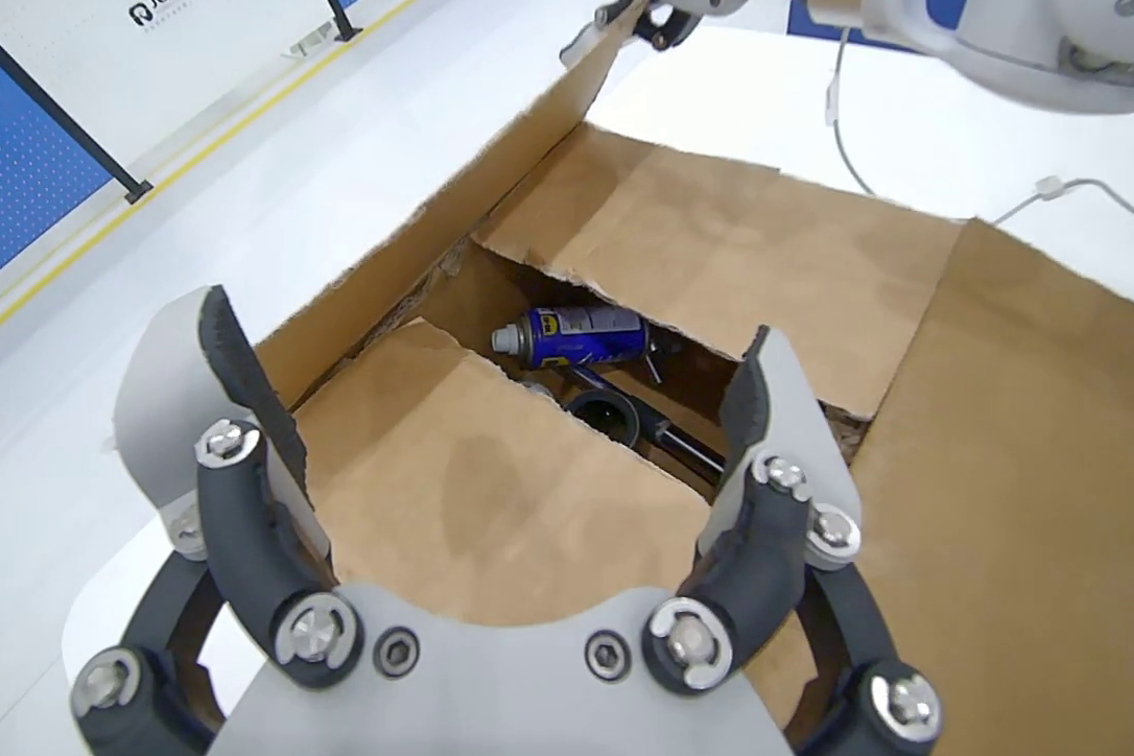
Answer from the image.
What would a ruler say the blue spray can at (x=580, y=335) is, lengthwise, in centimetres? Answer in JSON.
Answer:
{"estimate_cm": 11.6}
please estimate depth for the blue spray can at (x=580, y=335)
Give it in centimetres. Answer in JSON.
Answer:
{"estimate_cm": 36.0}
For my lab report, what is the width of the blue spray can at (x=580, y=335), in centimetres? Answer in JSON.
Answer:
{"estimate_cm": 4.5}
